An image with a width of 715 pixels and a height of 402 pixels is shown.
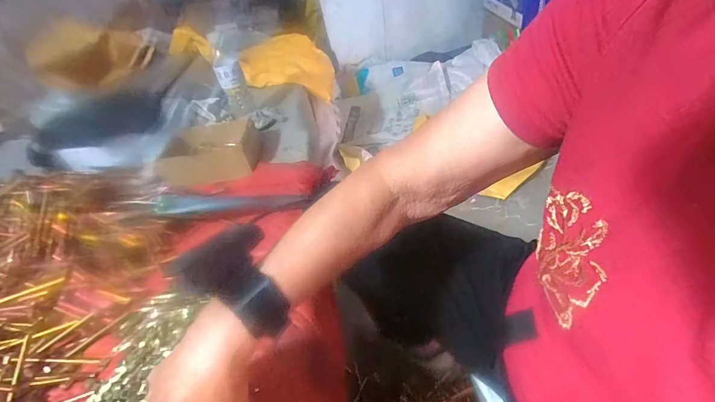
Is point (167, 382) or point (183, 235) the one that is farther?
point (183, 235)

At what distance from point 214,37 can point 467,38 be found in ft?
5.58

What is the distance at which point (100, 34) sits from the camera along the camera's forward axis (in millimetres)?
1091

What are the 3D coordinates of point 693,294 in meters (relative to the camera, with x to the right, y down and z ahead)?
(0.172, 0.048, 0.178)

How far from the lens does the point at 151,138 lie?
2.854 ft

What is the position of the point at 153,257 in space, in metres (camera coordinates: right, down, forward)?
(-0.332, 0.092, 0.568)

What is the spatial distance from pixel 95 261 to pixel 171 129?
43.3 cm

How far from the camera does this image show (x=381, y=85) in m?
1.77

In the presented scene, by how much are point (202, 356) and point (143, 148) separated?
30.92 inches

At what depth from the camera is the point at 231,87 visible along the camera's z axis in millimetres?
881

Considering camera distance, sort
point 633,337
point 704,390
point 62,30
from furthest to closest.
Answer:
1. point 62,30
2. point 633,337
3. point 704,390

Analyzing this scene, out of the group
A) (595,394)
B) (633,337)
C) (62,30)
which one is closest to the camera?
(633,337)

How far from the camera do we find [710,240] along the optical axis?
16.9 centimetres

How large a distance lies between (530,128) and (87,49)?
1.42 m

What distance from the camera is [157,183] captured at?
0.72 meters

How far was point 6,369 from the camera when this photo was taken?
41.4cm

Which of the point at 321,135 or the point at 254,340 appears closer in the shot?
the point at 254,340

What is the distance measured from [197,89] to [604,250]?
1.12 metres

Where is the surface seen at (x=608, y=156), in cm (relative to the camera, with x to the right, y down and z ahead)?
(14.8, -2.6, 20.6)

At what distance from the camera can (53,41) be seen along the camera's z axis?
1124mm

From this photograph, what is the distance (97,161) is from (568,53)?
3.285 ft

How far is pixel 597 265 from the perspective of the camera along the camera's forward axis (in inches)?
8.77
